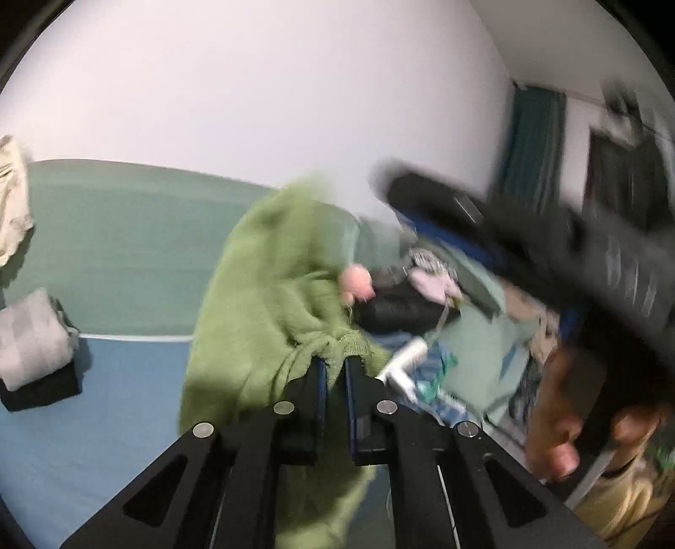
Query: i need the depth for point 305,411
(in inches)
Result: Roughly 3.3 inches.
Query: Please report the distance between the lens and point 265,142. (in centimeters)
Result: Roughly 55.5 centimeters.
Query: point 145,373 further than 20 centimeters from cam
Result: Yes.
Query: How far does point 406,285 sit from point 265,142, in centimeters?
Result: Roughly 52.5 centimeters.
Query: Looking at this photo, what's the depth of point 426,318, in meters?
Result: Roughly 0.635 meters.
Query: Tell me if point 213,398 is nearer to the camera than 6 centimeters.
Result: No.
